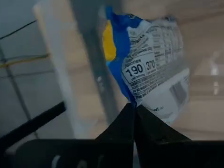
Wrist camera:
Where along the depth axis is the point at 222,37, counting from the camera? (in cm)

17.2 centimetres

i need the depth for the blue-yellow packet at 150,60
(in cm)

10.6 centimetres

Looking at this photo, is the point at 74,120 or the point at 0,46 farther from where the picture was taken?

the point at 0,46

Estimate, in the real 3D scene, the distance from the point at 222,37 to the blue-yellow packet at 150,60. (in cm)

12.9 centimetres

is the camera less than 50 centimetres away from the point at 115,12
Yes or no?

yes

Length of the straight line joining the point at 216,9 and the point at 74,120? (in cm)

32.0 centimetres

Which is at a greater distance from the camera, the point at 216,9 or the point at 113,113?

the point at 113,113

